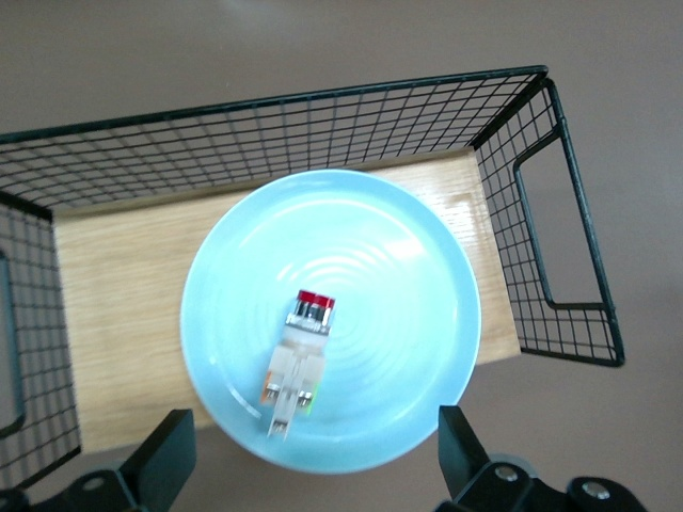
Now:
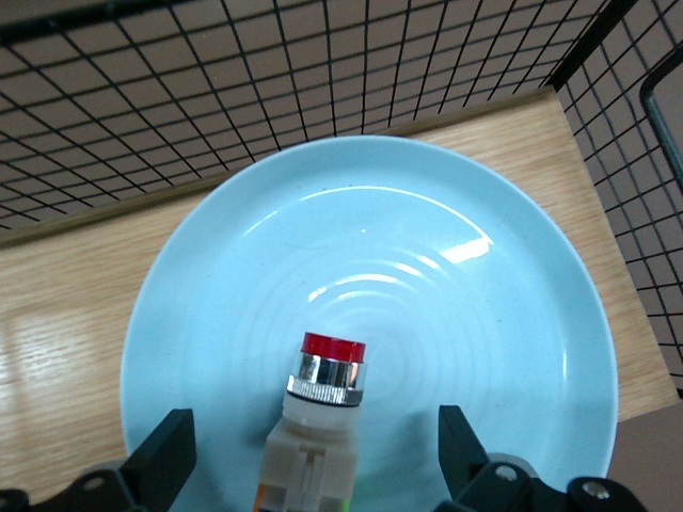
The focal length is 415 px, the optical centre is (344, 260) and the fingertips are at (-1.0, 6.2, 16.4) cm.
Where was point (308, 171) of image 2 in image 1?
[308, 188]
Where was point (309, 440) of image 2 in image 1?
[298, 350]
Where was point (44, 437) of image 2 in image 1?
[121, 343]
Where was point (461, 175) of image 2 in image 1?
[405, 201]
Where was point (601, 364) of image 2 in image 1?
[473, 325]
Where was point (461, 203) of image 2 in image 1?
[404, 218]
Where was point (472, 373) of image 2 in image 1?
[399, 326]
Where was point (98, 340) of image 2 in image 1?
[158, 284]
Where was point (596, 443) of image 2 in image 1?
[463, 372]
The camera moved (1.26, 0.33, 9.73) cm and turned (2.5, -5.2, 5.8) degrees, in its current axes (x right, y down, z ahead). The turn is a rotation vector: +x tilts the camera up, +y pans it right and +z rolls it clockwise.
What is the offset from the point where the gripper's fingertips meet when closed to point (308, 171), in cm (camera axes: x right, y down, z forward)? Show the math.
Match in image 1: (308, 188)
Lens distortion: small
Without the rotation = (308, 188) rotated by (-2.5, 5.2, -5.8) degrees = (340, 209)
Disparity in y = 209 − 171 = 38 px
Pixels from centre = 209 − 260 = -51 px
Depth = (focal length × move down − pixels from centre × move ahead) ÷ disparity = (415 × 0.33 − (-51) × 9.73) ÷ 38 = (136.95 − (-496.23)) ÷ 38 = 633.18 ÷ 38 = 16.7 cm
Right of the camera = (x − centre x) × depth ÷ focal length = (308 − 344) × 16.7 ÷ 415 = -1.4 cm
Down from the camera = (y − centre y) × depth ÷ focal length = (171 − 260) × 16.7 ÷ 415 = -3.6 cm
From the fingertips = (right, down, depth) − fingertips = (-1.4, -3.6, 16.7) − (-1.0, 6.2, 16.4) = (-0.4, -9.8, 0.3) cm
Between the fingers? no
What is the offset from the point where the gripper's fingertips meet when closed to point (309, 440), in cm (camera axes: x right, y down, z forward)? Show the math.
Match in image 1: (298, 350)
Lens distortion: small
Without the rotation = (298, 350) rotated by (-2.5, 5.2, -5.8) degrees = (346, 371)
Disparity in y = 371 − 440 = -69 px
Pixels from centre = 371 − 260 = 111 px
Depth = (focal length × move down − pixels from centre × move ahead) ÷ disparity = (415 × 0.33 − 111 × 9.73) ÷ (-69) = (136.95 − 1080.03) ÷ (-69) = -943.08 ÷ (-69) = 13.7 cm
Right of the camera = (x − centre x) × depth ÷ focal length = (309 − 344) × 13.7 ÷ 415 = -1.2 cm
Down from the camera = (y − centre y) × depth ÷ focal length = (440 − 260) × 13.7 ÷ 415 = 5.9 cm
From the fingertips = (right, down, depth) − fingertips = (-1.2, 5.9, 13.7) − (-1.0, 6.2, 16.4) = (-0.2, -0.3, -2.7) cm
Between the fingers? maybe
